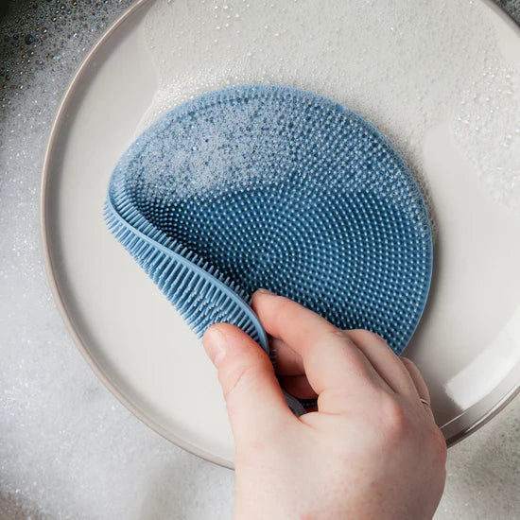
[request] point (137,307) or point (291,366) nearer to camera
(A) point (137,307)
(B) point (291,366)
[reply] (B)
[request] From this vantage point, how far off is the blue silicone scrubber near (275,213)?
(A) 24.2in
(B) 44.7in
(C) 13.1in
[reply] (C)
[request] If I'm looking through this camera, how far away is point (398,246)?
(A) 20.1in
(B) 8.8in
(C) 13.3in
[reply] (C)
[request] Quick check: how far is point (514,159) from the blue silicone scrubber near (275,213)?
(A) 0.7in
(B) 4.3in
(C) 2.4in
(D) 1.3in
[reply] (B)
[request] what depth is point (514,159) at
(A) 7.7in
(B) 23.6in
(C) 4.4in
(D) 13.5in
[reply] (D)
[request] how far is it point (398,246) to point (137,307)
(A) 8.8in
(B) 1.6in
(C) 4.9in
(D) 2.8in
[reply] (C)
